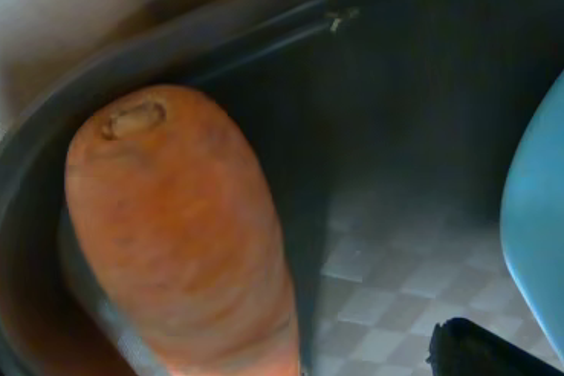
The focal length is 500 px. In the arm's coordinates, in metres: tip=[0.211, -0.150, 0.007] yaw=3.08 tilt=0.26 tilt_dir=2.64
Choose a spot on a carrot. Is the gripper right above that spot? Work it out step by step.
Carrot: pixel (178, 256)
Going straight down, the gripper lands at: (196, 282)
Error right in the image: about -0.006 m
Error up in the image: about 0.027 m
Image right, in the arm's axes = (cos(yaw), sin(yaw)) = (cos(3.08), sin(3.08)) = (-0.998, 0.062)
Image up, in the arm's axes = (-sin(yaw), cos(yaw)) = (-0.062, -0.998)
Move = error right * image right + error up * image up = -0.006 * (-0.998, 0.062) + 0.027 * (-0.062, -0.998) = (0.004, -0.027) m
Target = tip + move = (0.211, -0.150) + (0.004, -0.027) = (0.215, -0.177) m
Length of the move = sqrt(0.004^2 + (-0.027)^2) = 0.027 m
Lined up (within 0.02 m)? 0.027 >= 0.02, so no
